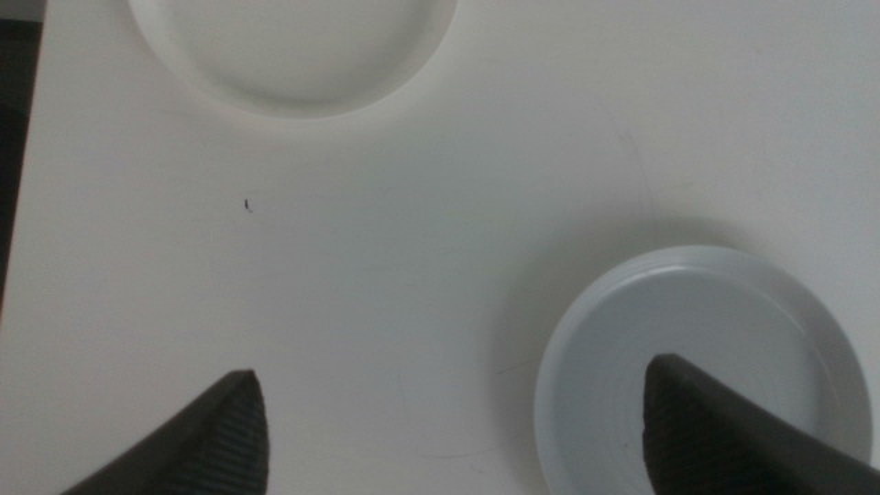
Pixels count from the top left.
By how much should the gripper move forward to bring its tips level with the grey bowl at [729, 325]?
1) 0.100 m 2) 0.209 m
2) 0.209 m
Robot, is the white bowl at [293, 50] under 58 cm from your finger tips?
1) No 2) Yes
2) Yes
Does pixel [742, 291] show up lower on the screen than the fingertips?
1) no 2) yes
1) no
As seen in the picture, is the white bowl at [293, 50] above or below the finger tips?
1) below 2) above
2) above
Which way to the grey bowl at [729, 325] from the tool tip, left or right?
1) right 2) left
1) right
